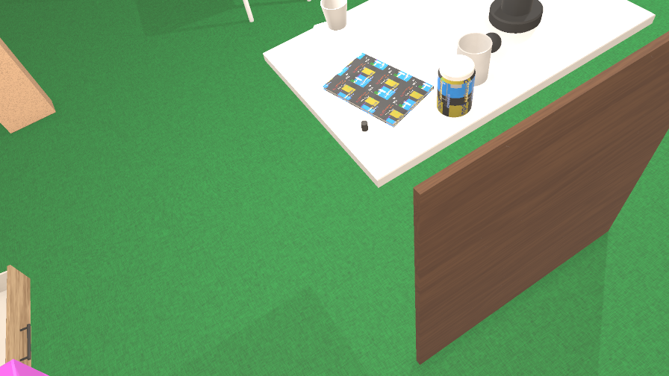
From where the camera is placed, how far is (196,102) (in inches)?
104.73

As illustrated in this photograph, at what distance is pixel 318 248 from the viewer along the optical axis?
6.662ft

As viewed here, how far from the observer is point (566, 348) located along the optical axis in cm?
167.0

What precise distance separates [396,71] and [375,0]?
1.109 ft

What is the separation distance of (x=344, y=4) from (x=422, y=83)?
335 mm

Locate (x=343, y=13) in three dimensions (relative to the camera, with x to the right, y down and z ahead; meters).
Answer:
(0.024, -0.486, 1.385)

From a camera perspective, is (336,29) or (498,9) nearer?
(498,9)

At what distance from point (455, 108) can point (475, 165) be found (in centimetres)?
25.2

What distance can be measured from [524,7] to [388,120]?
48.4cm

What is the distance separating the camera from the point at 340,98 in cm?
126.2

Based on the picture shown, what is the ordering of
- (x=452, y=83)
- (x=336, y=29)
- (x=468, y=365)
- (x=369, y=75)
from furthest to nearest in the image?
1. (x=468, y=365)
2. (x=336, y=29)
3. (x=369, y=75)
4. (x=452, y=83)

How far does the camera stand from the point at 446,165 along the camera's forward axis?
2187mm

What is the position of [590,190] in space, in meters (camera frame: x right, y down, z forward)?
(0.738, 0.008, 1.430)

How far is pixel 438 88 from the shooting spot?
113.1 cm

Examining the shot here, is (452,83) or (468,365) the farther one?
(468,365)

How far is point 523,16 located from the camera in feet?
4.258

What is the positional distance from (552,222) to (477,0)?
67.6cm

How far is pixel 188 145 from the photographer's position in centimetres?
248.1

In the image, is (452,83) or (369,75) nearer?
(452,83)

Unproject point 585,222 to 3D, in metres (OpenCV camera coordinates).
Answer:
(0.823, 0.114, 1.631)

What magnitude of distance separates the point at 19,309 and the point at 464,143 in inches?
74.88

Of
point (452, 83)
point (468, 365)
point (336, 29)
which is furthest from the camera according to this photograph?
point (468, 365)

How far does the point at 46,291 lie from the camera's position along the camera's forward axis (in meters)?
2.089
